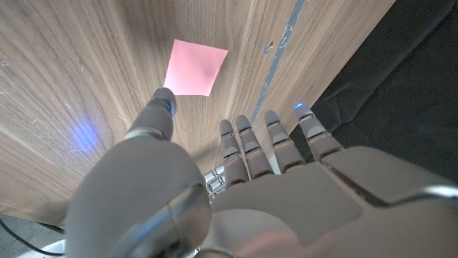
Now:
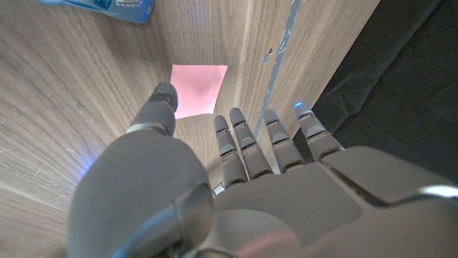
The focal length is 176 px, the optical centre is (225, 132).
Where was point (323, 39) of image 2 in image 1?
[325, 43]
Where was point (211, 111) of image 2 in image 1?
[207, 94]
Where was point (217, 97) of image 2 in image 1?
[215, 81]
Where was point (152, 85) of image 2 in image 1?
[153, 58]
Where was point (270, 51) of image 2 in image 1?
[271, 43]
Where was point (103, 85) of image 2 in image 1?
[106, 46]
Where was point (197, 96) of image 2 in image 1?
[195, 76]
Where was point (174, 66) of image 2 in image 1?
[175, 40]
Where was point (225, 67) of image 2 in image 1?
[225, 52]
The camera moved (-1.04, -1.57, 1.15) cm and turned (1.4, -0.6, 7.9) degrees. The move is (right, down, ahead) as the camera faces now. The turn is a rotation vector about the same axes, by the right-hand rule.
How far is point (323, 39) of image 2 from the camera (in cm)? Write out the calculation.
Match in image 1: (325, 43)
Lens distortion: small, but non-square pixels can throw off triangulation
Estimated depth ≈ 32.5 cm
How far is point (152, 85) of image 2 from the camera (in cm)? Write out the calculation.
Match in image 1: (153, 58)
Lens distortion: small, but non-square pixels can throw off triangulation
Estimated depth ≈ 18.8 cm
